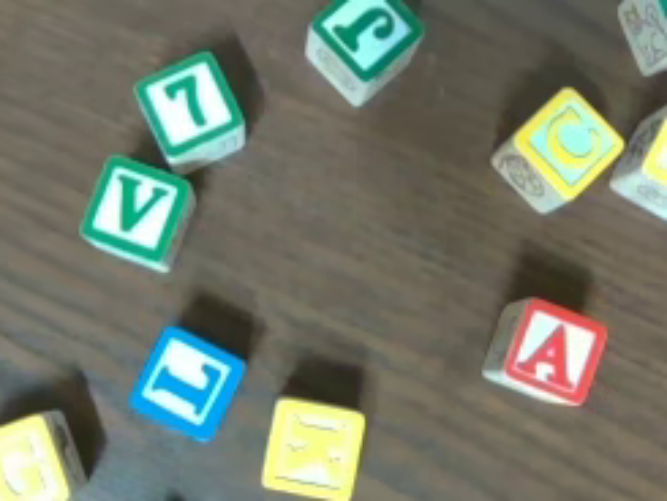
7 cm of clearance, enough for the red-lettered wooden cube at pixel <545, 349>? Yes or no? yes
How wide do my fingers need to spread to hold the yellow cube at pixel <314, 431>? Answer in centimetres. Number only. 3.0
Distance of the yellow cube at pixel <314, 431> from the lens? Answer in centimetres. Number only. 29.6
